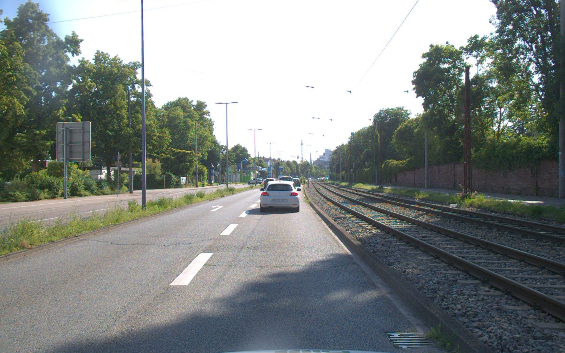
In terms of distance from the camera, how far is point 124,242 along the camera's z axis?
11.2 meters

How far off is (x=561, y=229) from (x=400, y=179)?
5420 centimetres

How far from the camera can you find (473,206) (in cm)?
2250

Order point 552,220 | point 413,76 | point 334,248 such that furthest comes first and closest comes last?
point 413,76, point 552,220, point 334,248

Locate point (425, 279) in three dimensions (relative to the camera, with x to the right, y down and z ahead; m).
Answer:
(1.91, 1.40, 6.56)

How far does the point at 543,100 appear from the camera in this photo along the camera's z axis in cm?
2604

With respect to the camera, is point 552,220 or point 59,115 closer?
point 552,220

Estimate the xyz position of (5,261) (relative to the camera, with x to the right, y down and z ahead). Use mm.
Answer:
(-5045, 1503, 8500)

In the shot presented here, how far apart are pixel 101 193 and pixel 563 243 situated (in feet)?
139

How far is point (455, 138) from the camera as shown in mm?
42924

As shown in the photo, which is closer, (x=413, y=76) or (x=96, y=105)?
(x=413, y=76)

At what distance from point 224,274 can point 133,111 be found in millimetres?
51589

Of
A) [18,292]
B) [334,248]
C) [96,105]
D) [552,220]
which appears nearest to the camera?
[18,292]

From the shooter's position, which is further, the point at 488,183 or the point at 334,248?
the point at 488,183

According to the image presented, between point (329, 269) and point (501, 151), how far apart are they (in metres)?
28.0

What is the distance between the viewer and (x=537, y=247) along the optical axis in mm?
9733

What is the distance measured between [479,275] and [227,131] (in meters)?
42.2

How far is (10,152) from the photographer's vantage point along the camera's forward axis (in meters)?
48.9

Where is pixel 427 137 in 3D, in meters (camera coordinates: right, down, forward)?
(14.58, -3.55, 49.26)

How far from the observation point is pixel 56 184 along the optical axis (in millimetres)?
36739

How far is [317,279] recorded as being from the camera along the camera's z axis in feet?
24.3

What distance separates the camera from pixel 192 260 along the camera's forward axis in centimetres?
888

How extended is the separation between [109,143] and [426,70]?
3345 centimetres
